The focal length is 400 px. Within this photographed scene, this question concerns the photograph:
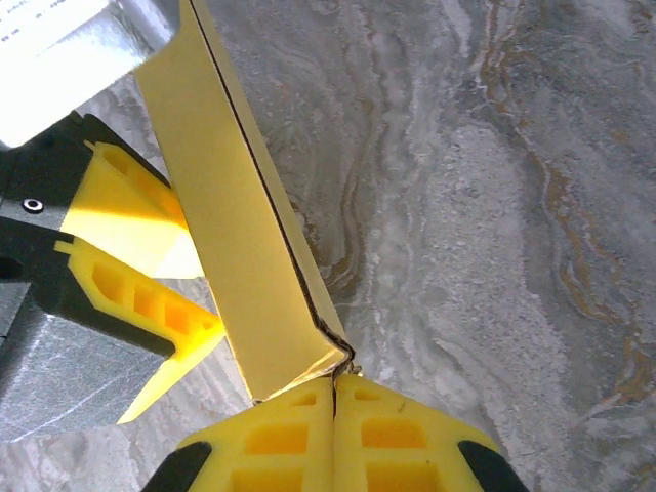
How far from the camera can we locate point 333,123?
0.852ft

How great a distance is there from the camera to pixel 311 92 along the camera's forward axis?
268mm

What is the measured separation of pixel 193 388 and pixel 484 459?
0.235 m

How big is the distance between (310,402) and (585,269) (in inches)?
7.35

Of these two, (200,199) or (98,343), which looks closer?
(98,343)

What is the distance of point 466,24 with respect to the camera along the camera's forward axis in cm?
24.6

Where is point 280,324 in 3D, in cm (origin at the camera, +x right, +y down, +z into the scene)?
(-1.4, 2.2, 11.2)

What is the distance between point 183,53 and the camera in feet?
0.477

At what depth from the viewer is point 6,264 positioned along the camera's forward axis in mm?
86

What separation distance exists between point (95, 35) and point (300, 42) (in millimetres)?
232

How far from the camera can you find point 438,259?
22.8 cm

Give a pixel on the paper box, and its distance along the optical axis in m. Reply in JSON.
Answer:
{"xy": [231, 227], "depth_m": 0.124}

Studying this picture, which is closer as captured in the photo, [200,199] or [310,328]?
[310,328]

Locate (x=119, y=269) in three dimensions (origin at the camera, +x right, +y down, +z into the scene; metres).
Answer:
(-0.056, 0.006, 0.107)

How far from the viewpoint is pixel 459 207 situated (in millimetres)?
229

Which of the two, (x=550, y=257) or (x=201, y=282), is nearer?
(x=550, y=257)

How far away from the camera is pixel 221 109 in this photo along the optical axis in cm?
13.3

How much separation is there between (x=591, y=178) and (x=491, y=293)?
81 mm
